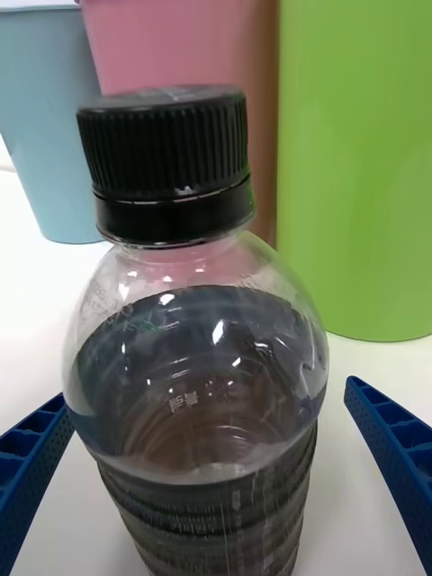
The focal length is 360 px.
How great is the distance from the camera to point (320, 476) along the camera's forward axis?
0.603 feet

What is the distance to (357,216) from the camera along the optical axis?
0.694 ft

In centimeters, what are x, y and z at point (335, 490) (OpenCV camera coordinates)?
(6.2, 10.1, 17.8)

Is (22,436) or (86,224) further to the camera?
(86,224)

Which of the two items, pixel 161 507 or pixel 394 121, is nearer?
pixel 161 507

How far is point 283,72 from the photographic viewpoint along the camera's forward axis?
0.211 metres

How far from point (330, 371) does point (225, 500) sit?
0.181 meters

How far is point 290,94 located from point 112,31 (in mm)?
126

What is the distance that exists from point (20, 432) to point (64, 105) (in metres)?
0.321

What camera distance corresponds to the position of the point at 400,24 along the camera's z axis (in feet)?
0.503

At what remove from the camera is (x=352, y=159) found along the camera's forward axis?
0.195m

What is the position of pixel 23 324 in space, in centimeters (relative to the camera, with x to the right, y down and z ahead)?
(-16.3, 2.9, 30.4)

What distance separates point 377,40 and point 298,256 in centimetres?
13.5

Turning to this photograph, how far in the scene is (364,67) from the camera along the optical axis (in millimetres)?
169

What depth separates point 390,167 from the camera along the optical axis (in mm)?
189

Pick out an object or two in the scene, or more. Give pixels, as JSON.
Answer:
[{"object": "bottle", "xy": [193, 360]}]

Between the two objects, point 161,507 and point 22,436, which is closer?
point 161,507

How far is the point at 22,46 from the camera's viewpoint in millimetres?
300
